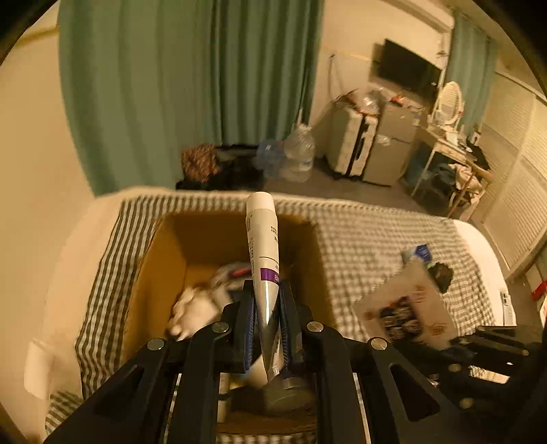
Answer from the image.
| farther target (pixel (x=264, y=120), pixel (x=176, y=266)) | Pixel (x=264, y=120). |
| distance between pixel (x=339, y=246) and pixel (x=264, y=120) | 1.774m. |
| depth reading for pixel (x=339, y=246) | 0.448m. |
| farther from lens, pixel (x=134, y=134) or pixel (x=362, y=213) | Pixel (x=134, y=134). |
